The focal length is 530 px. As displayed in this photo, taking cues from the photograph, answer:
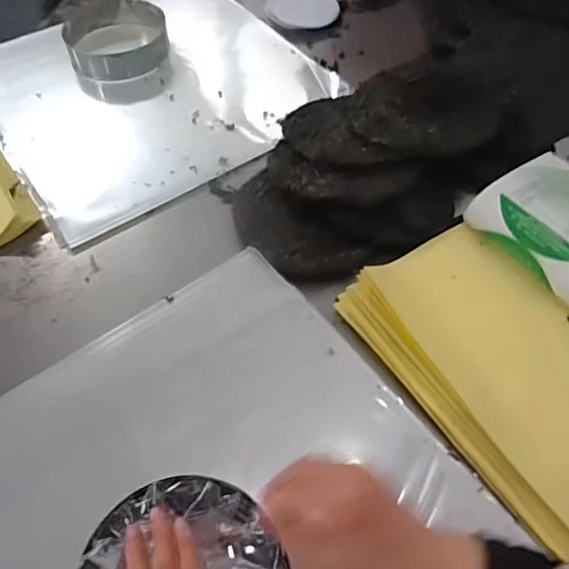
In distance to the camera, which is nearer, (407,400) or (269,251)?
(407,400)

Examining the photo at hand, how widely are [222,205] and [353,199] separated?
183 mm

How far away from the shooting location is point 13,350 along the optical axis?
1.990ft

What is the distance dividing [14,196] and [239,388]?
0.418m

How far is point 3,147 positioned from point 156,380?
18.45 inches

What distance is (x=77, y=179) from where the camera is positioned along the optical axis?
2.482 ft

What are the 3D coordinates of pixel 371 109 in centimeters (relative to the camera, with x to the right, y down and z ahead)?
(12.4, -25.4, 75.5)

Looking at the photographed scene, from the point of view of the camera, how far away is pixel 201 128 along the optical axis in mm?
818

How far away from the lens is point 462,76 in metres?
0.793

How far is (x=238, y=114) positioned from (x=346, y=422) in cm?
51.9

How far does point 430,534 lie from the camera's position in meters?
0.384

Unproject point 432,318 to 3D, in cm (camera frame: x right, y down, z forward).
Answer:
(17.7, 4.0, 65.1)

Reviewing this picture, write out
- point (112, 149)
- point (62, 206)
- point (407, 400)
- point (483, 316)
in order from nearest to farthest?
point (407, 400) < point (483, 316) < point (62, 206) < point (112, 149)

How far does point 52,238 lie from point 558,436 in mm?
674

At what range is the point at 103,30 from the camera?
934 millimetres

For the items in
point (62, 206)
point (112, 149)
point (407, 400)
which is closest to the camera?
point (407, 400)

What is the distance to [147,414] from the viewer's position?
0.594 meters

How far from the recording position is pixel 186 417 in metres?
0.590

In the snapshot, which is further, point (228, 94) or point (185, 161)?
point (228, 94)

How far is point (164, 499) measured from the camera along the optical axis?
0.458 metres

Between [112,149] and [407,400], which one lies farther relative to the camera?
[112,149]

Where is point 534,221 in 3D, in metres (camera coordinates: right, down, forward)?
(0.299, -0.077, 0.648)

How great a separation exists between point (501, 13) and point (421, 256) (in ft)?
1.432
